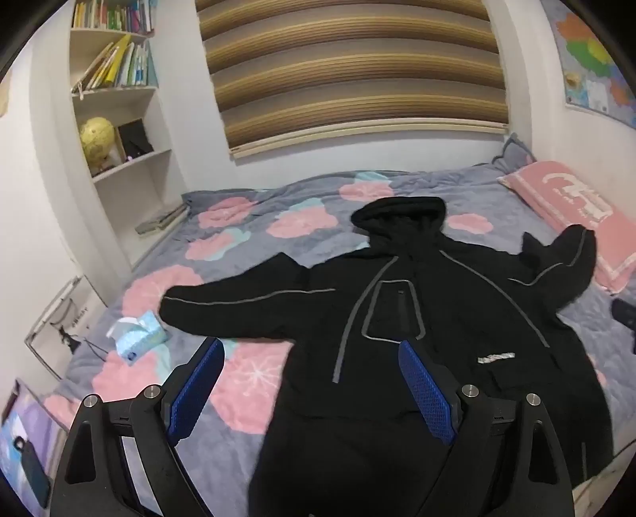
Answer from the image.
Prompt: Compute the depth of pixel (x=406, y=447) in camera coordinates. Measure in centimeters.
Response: 22.7

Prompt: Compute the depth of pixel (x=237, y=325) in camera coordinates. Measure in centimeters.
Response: 47.0

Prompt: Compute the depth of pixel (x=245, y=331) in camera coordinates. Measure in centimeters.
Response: 45.7

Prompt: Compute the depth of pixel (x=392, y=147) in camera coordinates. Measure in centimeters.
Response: 97.6

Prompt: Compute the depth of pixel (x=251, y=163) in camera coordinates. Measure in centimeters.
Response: 107.7

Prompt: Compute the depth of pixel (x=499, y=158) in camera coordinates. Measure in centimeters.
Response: 86.3

